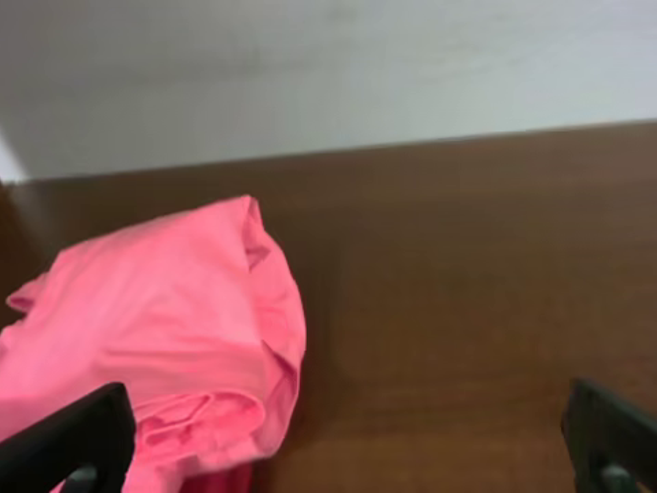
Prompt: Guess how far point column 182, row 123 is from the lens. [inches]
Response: 24.0

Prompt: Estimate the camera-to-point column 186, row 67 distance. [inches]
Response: 22.3

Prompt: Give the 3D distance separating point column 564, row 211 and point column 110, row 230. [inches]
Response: 19.6

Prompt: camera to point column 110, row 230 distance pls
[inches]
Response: 20.8

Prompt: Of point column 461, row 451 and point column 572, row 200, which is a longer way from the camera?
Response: point column 572, row 200

